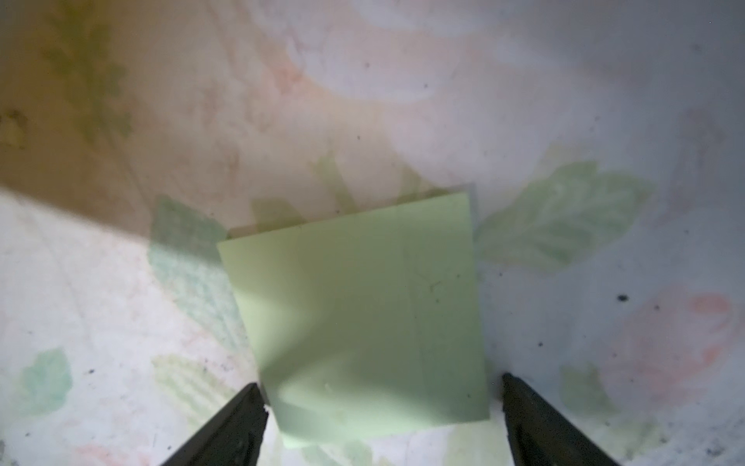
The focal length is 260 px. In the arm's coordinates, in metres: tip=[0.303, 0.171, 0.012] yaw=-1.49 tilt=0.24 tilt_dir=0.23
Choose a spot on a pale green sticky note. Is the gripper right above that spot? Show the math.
Pale green sticky note: pixel (363, 315)
Where the gripper would land: (378, 389)
Gap right in the image ≈ -0.005 m
Gap up in the image ≈ 0.027 m
Image right, in the arm's axes = (cos(yaw), sin(yaw)) = (cos(-1.49), sin(-1.49)) = (0.081, -0.997)
Image up, in the arm's axes = (-sin(yaw), cos(yaw)) = (0.997, 0.081)
Move = gap right * image right + gap up * image up = -0.005 * (0.081, -0.997) + 0.027 * (0.997, 0.081) = (0.027, 0.007) m
Target = tip + move = (0.303, 0.171) + (0.027, 0.007) = (0.330, 0.178) m
Distance to move = sqrt(0.027^2 + 0.007^2) = 0.028 m
Lined up (within 0.02 m)? 0.028 >= 0.02, so no
